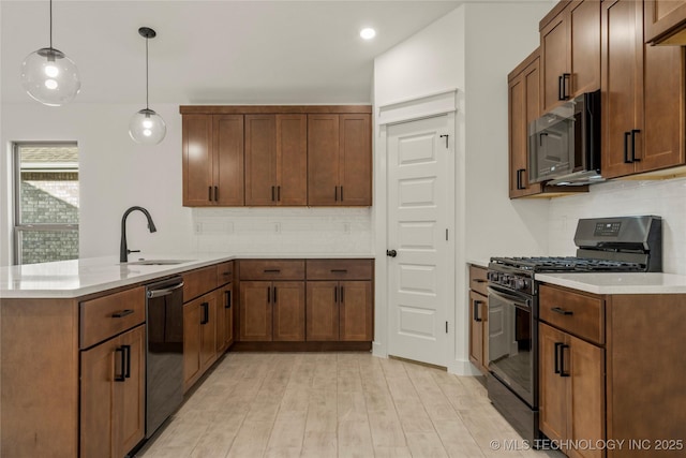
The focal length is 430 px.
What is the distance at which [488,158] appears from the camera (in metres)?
3.45

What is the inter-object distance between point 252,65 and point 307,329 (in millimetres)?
2628

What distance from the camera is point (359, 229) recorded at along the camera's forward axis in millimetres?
4918

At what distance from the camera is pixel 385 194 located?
3924 mm

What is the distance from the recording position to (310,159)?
458cm

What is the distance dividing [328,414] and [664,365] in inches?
69.6

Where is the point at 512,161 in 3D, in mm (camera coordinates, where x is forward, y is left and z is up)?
(3373, -1321, 525)

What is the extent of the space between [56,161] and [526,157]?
5.15 m

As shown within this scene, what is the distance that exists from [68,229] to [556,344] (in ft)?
17.4

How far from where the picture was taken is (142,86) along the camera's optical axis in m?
4.64

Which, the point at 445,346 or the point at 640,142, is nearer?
the point at 640,142

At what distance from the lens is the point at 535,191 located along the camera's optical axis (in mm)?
3021

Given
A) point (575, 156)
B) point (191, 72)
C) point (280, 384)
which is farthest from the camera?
point (191, 72)

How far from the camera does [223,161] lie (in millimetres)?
4617

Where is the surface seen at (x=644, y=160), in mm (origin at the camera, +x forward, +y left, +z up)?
(1966, -1367, 311)

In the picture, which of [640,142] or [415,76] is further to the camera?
[415,76]

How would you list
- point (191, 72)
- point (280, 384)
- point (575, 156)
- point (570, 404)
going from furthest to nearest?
point (191, 72) > point (280, 384) > point (575, 156) > point (570, 404)

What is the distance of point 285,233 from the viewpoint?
495cm

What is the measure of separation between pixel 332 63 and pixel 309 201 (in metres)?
1.39

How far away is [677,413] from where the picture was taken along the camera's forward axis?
1.69 meters

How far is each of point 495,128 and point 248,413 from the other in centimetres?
276

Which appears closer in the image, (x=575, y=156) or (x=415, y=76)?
(x=575, y=156)

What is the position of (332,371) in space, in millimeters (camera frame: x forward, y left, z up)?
(3541, 83, -1164)
